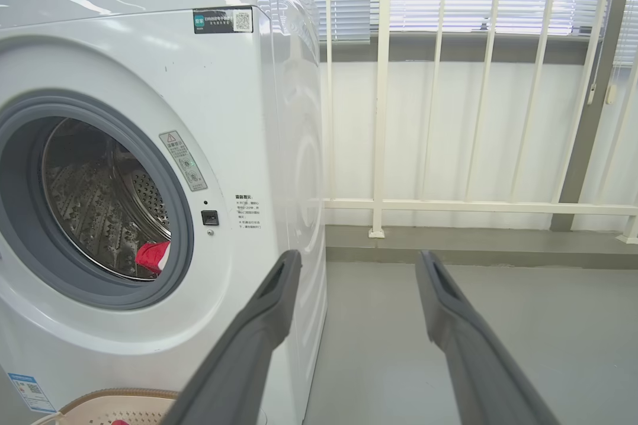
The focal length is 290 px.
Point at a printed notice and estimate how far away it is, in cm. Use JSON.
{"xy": [247, 205], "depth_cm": 38.4}
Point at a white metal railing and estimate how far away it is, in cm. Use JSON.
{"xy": [637, 211], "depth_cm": 126.2}
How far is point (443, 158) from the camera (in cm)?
134.8
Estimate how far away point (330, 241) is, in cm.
132.5
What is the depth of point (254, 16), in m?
0.309
